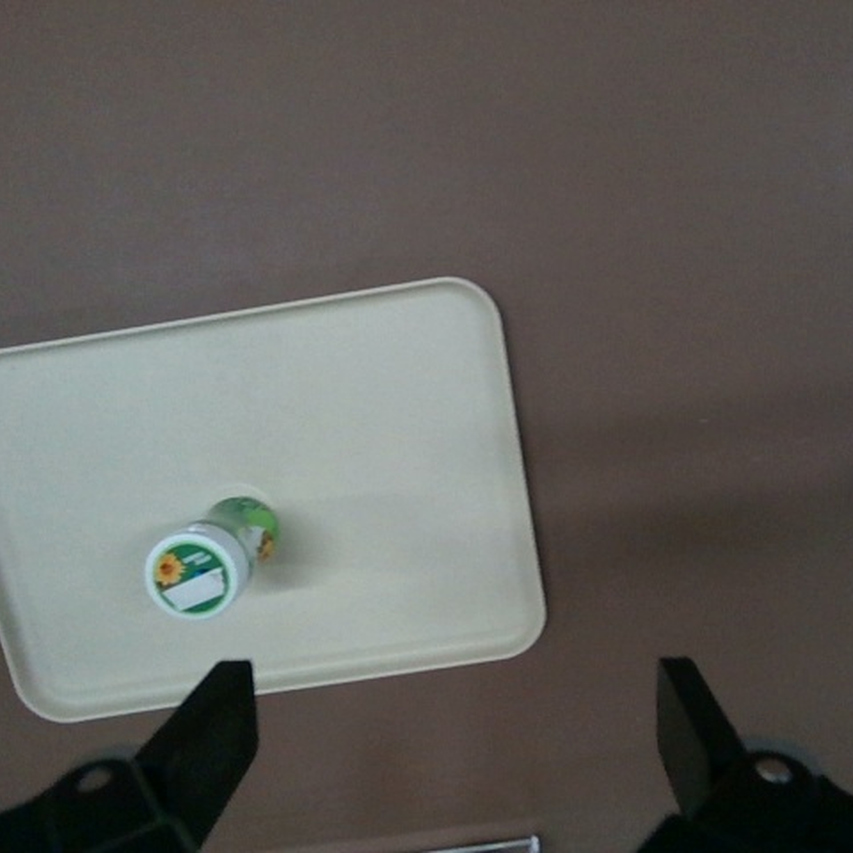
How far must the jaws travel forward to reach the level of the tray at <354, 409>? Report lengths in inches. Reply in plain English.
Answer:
12.3 inches more.
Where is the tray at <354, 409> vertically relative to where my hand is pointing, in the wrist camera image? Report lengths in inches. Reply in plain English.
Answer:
Offset is 1.0 inches up.
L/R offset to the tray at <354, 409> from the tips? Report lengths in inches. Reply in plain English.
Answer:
Maybe 3.6 inches to the left.
